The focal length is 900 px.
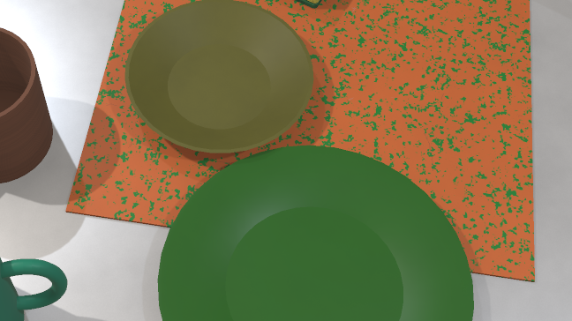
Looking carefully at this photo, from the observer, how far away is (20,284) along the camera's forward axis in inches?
25.18

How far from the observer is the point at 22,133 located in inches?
25.29

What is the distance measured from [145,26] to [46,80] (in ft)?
0.315

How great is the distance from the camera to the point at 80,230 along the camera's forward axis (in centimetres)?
66.4

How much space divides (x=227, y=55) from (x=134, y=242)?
0.181 m

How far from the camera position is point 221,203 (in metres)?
0.669

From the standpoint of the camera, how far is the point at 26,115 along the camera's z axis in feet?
2.074

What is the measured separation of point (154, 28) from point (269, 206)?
0.181 meters

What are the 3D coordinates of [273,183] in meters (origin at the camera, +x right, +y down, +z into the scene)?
(-0.010, 0.018, 0.682)

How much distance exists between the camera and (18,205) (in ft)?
2.199

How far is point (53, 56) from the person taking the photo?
74.0 cm

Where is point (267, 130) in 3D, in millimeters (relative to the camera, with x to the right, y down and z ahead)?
(-14, -23, 697)

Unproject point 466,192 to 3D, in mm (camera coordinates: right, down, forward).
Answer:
(139, 25, 703)

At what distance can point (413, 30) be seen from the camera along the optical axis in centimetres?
77.9

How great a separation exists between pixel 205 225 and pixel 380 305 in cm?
13.8

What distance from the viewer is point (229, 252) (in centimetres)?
65.7
